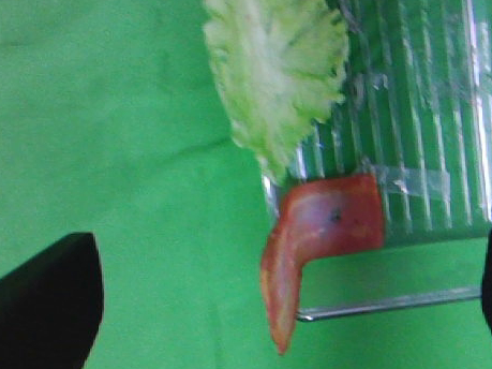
Prompt: Where do I need to move, side to side and up and down, to be pointing at the pale green lettuce leaf at [276, 39]?
A: left 5mm / down 21mm
B: left 5mm / up 21mm
Response: B

Prompt: After a 300mm push forward along its pointing axis, is the end effector still shy of the pale green lettuce leaf at [276, 39]?
A: No
B: Yes
Response: A

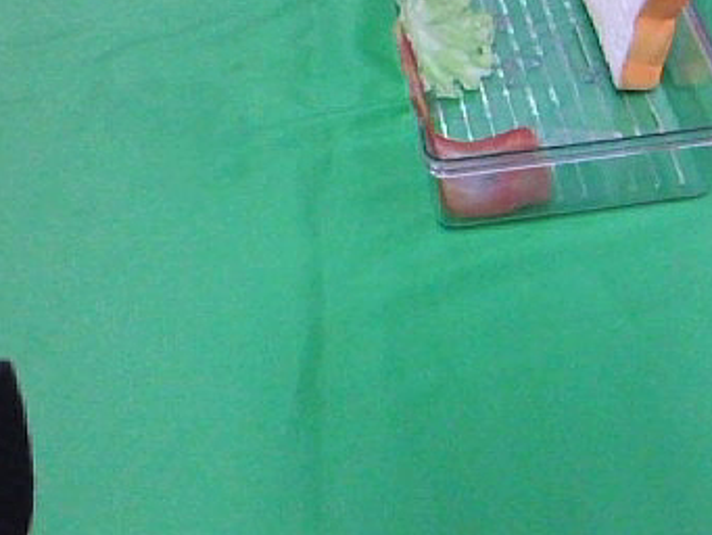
Prompt: After a 170mm push forward along its pointing axis, is the end effector still shy of the lettuce at [452, 32]?
A: No
B: Yes
Response: B

